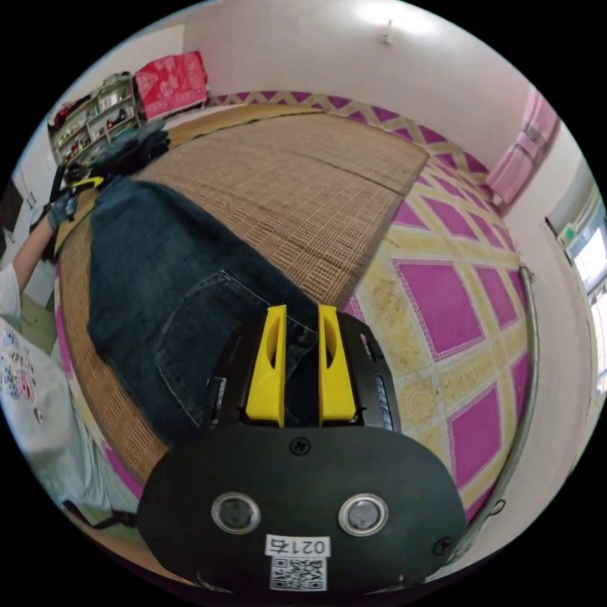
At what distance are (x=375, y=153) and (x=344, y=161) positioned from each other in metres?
0.275

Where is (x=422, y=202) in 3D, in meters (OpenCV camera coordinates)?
(0.372, -0.337, 0.442)

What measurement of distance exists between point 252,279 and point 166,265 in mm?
161

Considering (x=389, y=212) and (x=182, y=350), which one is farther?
(x=389, y=212)

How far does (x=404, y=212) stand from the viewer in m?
0.388

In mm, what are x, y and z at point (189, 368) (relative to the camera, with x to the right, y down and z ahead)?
(-144, 74, 185)

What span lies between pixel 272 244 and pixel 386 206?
12.08 inches

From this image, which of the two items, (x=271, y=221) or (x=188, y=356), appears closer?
(x=188, y=356)

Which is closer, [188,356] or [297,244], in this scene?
[188,356]

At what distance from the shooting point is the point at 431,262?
32.4cm

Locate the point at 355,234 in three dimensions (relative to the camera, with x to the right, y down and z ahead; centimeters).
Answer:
(9.1, -13.7, 30.9)

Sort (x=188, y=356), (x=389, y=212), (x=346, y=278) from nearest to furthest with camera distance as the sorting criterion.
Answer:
(x=188, y=356)
(x=346, y=278)
(x=389, y=212)

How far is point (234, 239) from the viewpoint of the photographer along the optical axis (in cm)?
26.6

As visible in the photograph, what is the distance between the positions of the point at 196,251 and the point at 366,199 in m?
0.388

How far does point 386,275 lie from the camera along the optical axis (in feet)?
0.945

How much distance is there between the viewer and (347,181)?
1.325 feet

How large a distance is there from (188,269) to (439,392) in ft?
1.439

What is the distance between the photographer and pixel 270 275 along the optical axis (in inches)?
9.38

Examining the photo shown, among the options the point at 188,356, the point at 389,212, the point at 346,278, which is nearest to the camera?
the point at 188,356

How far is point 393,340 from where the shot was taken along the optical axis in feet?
0.793

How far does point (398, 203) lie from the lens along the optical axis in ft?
1.290

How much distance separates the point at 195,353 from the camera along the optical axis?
19.4 cm

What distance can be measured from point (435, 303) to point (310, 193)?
13.72 inches
